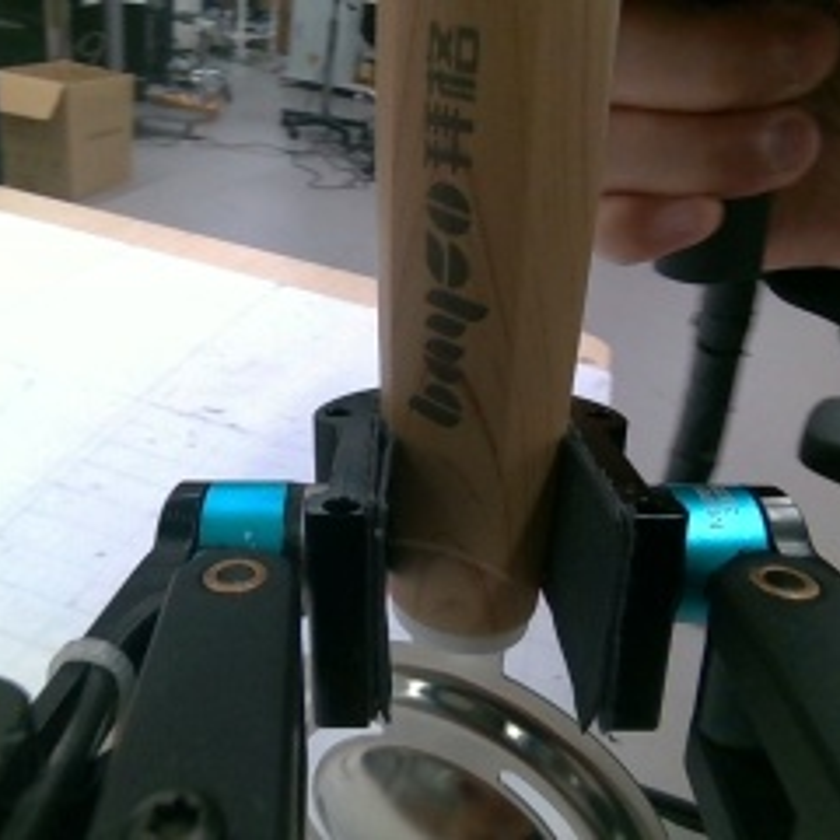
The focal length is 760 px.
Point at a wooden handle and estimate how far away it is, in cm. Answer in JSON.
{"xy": [495, 64], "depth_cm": 7.3}
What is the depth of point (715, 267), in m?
0.16
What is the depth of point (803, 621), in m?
0.06
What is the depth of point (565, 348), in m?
0.09
